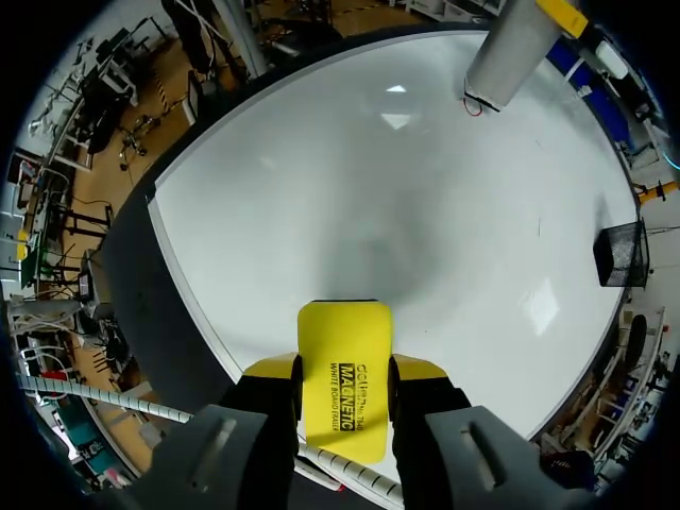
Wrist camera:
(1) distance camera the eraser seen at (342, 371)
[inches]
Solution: 4.1 in
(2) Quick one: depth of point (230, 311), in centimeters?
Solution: 18.2 cm
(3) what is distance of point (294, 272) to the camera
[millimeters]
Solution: 182 mm
